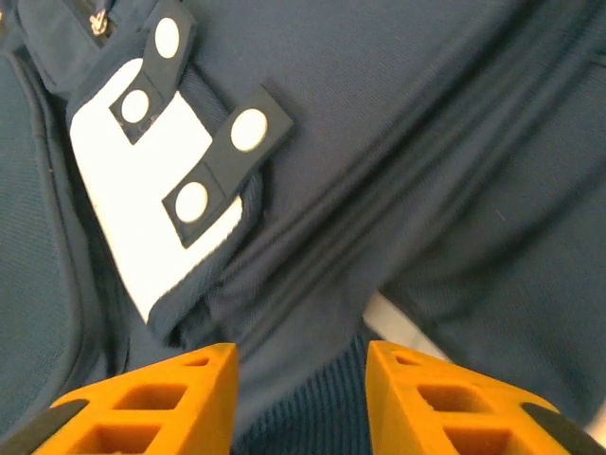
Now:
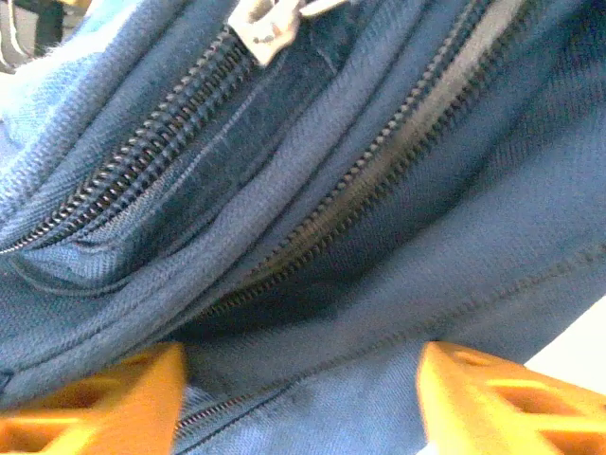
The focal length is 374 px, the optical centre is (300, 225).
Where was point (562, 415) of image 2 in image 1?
on the gripper
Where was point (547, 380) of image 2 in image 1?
on the gripper
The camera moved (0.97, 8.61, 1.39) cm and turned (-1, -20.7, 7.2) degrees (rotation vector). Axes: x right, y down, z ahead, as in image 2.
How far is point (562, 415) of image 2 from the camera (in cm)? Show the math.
Match in image 1: it moves with the camera, so can't triangulate
Depth by eye: about 6.1 cm
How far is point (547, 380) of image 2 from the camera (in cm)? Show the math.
Match in image 1: it moves with the camera, so can't triangulate
Depth by eye: about 7.1 cm
